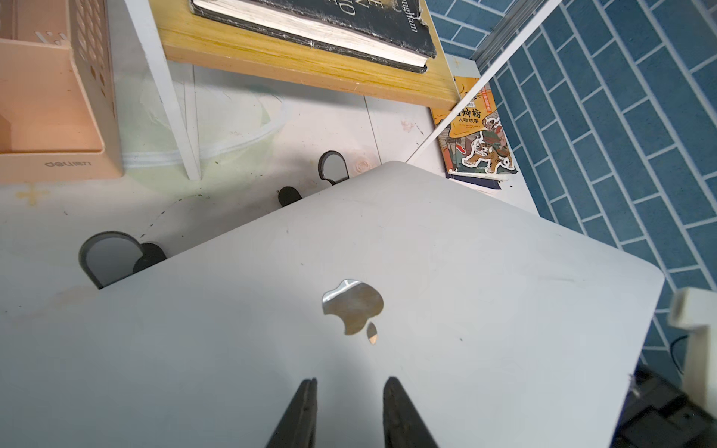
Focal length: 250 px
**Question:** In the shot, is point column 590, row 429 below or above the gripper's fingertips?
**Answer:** below

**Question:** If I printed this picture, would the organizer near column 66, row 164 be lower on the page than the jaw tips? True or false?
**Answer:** false

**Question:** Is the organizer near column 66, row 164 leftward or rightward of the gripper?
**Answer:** left

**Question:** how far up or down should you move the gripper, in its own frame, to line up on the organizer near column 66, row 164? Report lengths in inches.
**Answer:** up 1.7

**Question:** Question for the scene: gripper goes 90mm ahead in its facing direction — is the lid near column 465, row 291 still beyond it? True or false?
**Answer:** false

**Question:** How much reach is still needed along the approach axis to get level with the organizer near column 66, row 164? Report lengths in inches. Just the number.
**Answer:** 6.8

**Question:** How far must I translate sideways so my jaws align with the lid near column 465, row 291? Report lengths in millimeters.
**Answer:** right 72

